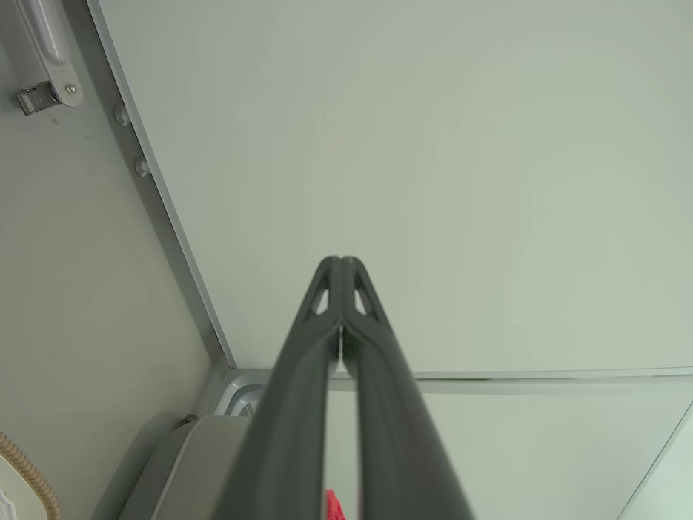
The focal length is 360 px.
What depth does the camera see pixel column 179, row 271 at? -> 83.7 cm
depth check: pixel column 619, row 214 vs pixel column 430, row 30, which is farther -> pixel column 619, row 214
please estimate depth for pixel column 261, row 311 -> 82.2 cm
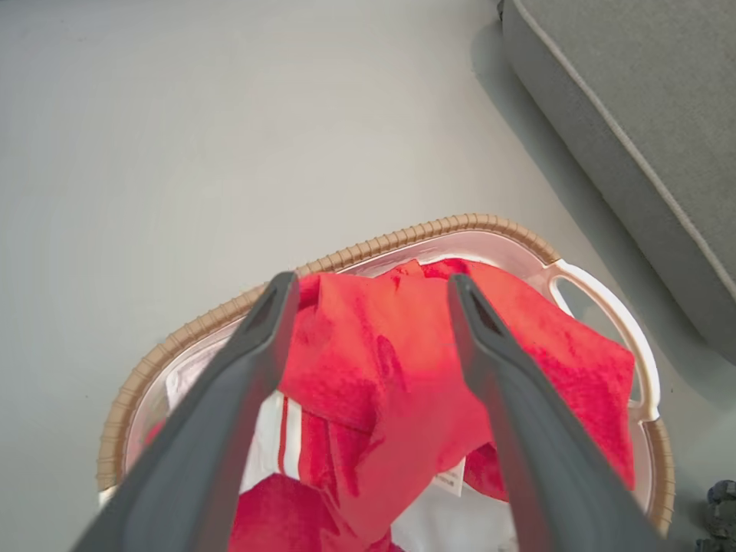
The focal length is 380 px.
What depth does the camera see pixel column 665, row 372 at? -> 42.8 cm
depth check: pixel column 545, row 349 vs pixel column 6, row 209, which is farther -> pixel column 6, row 209
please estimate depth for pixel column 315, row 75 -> 44.9 cm
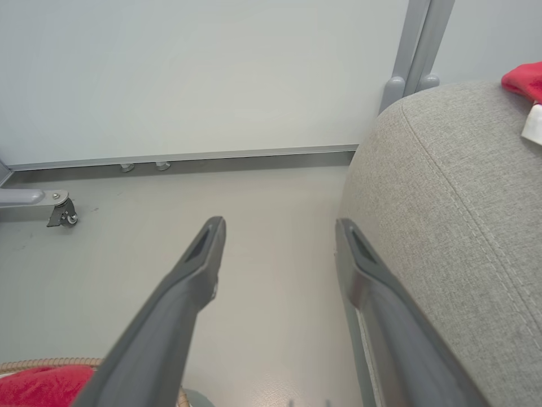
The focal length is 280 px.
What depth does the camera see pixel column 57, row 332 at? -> 48.1 cm
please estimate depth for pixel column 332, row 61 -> 52.3 cm
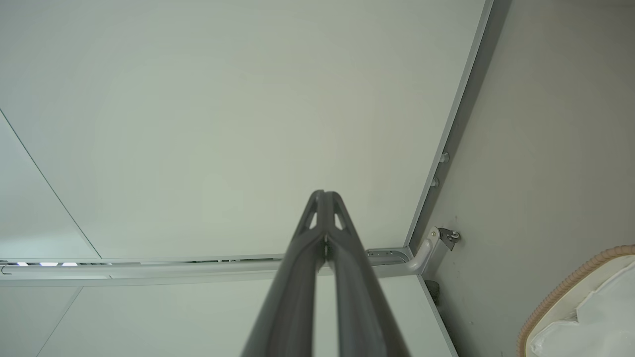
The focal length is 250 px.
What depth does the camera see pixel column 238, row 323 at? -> 68.5 cm
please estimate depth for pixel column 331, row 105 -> 62.8 cm
